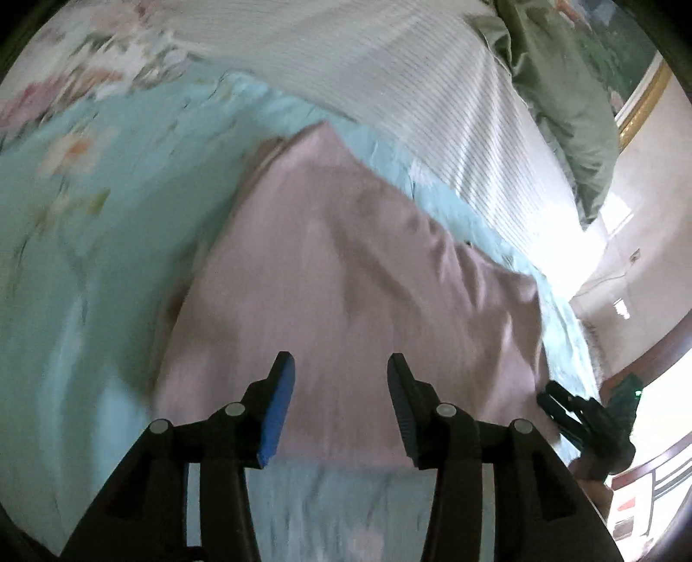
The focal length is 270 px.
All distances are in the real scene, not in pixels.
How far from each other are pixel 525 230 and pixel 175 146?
0.71 metres

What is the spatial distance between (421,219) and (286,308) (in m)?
0.21

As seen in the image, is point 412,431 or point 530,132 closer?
point 412,431

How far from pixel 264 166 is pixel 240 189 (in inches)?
1.30

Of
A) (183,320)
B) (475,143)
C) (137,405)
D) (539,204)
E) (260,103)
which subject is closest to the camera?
(137,405)

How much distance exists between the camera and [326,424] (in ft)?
0.48

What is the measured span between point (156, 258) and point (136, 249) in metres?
0.02

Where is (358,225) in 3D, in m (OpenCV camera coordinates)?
(0.015, -0.062, 0.253)

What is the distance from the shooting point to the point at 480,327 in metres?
0.27

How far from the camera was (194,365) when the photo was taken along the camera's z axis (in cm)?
12.3

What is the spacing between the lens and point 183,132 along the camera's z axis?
0.719 ft

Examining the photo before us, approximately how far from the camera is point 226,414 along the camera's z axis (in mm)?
70

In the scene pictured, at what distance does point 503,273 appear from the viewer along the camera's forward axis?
37.3cm

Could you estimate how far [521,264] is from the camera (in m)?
0.53

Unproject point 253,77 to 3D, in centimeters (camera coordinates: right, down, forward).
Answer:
(-14.5, -34.4, 31.0)

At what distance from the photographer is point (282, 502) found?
0.11 metres

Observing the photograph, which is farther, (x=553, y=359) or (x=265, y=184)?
(x=553, y=359)

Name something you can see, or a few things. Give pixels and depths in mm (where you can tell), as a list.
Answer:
- green cloth [562,95]
- white ribbed sheet [411,78]: 315 mm
- pink garment [346,268]
- light blue flowered sheet [87,225]
